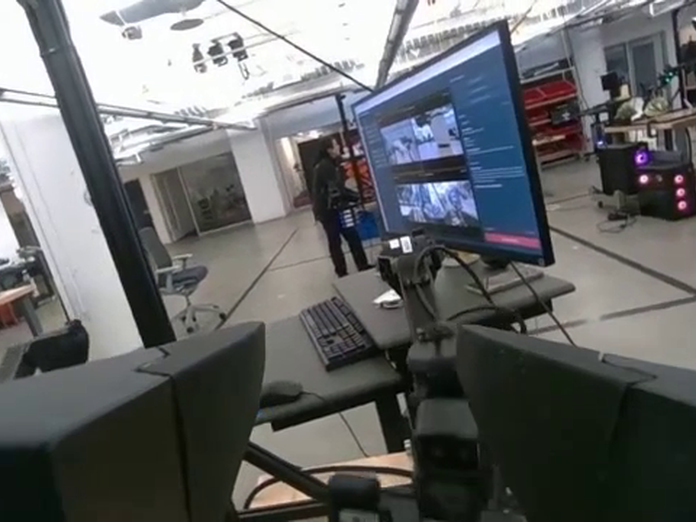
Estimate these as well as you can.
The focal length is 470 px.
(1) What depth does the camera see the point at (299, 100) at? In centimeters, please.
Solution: ~501.6 cm.
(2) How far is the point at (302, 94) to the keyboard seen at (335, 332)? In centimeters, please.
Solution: ~425.4 cm.
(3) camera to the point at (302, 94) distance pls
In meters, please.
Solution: ~5.005 m.
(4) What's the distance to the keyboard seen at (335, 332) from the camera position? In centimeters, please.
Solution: ~126.1 cm.
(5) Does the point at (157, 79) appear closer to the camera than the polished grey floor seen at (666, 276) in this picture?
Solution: Nope.
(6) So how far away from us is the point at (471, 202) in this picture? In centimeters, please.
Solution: ~102.2 cm.
